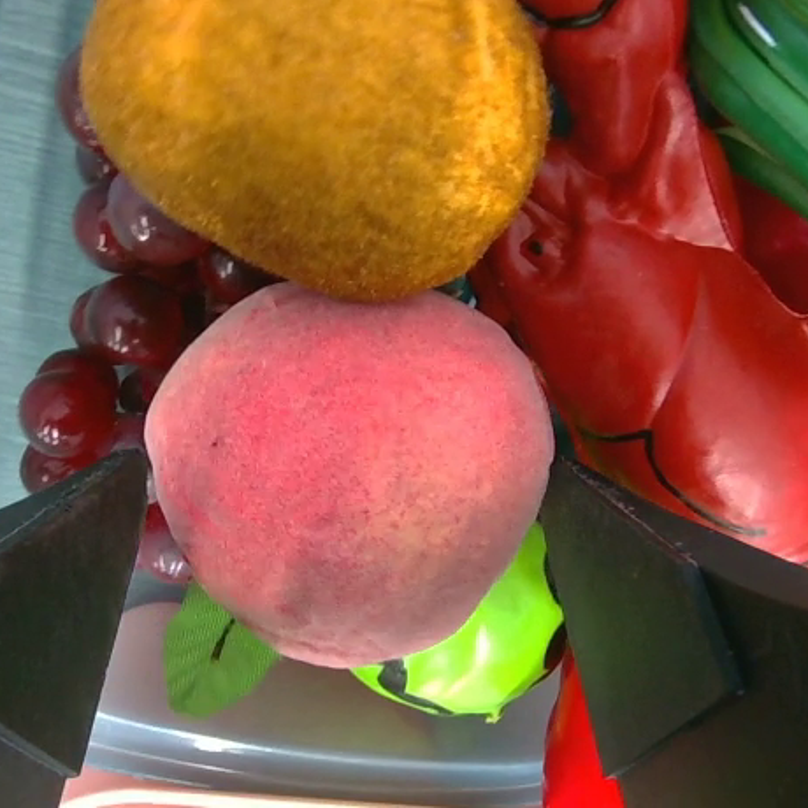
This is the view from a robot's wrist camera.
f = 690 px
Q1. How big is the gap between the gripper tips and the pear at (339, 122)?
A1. 85 millimetres.

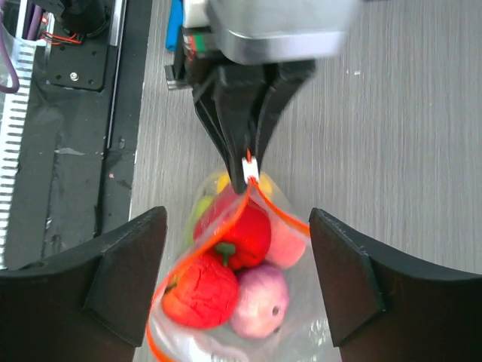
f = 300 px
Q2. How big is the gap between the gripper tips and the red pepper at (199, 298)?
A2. 131 millimetres.

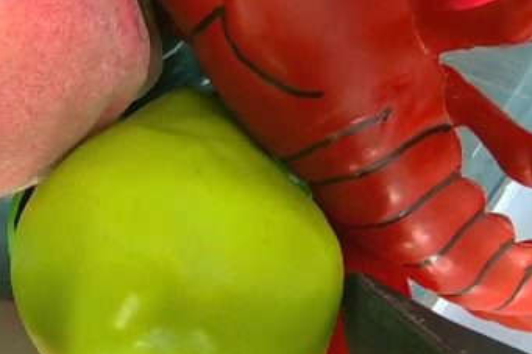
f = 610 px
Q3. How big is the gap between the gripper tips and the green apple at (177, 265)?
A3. 36 millimetres.

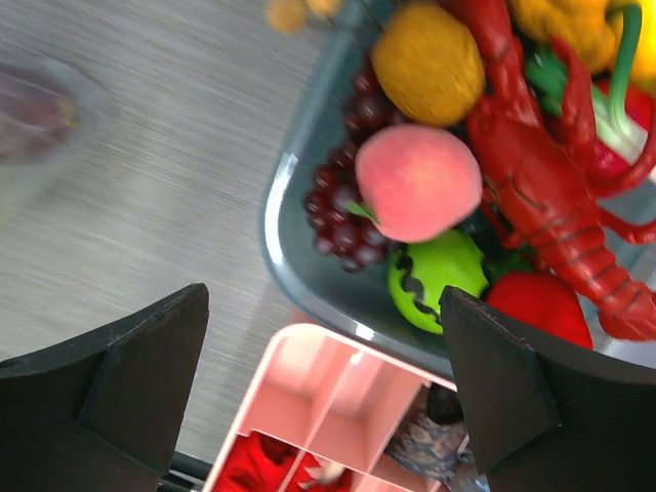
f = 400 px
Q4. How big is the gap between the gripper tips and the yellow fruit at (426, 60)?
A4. 145 millimetres.

